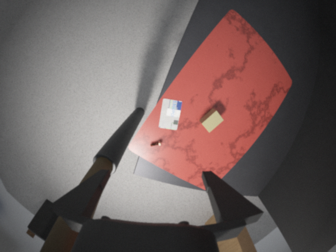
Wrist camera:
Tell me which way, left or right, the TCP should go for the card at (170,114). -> right
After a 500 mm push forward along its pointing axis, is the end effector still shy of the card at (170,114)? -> nope
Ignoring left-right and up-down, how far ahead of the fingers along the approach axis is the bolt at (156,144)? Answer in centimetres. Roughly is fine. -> About 27 cm.
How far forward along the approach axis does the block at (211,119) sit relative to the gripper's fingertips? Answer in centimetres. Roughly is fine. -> Approx. 26 cm.
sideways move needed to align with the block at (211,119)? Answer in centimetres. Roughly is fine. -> For the block at (211,119): 13 cm to the right.
